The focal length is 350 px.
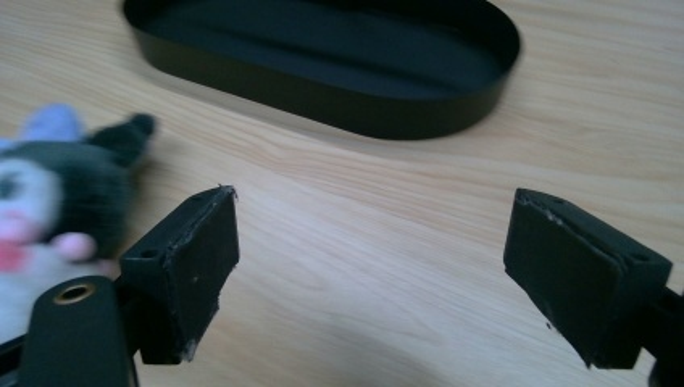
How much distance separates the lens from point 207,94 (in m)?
0.234

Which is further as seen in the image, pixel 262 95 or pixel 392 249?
pixel 262 95

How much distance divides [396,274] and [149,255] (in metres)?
0.108

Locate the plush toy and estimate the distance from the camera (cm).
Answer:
(57, 212), 12.4 cm

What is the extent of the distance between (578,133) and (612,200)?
0.052 metres

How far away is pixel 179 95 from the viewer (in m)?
0.234

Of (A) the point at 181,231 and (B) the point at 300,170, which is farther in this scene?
(B) the point at 300,170

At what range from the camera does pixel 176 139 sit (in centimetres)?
20.6

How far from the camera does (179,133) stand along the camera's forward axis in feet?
0.689

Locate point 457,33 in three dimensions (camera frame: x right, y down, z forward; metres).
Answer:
(0.092, -0.128, 0.278)

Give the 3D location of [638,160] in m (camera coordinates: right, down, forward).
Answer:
(0.167, -0.018, 0.196)

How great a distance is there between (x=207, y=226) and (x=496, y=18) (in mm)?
256

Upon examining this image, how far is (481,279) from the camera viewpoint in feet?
0.493

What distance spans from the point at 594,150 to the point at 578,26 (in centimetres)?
16.2

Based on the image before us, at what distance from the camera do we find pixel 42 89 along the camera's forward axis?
24.0 centimetres

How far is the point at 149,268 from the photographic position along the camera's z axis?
62mm

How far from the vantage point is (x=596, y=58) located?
0.264 m

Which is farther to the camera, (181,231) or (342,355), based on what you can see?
(342,355)
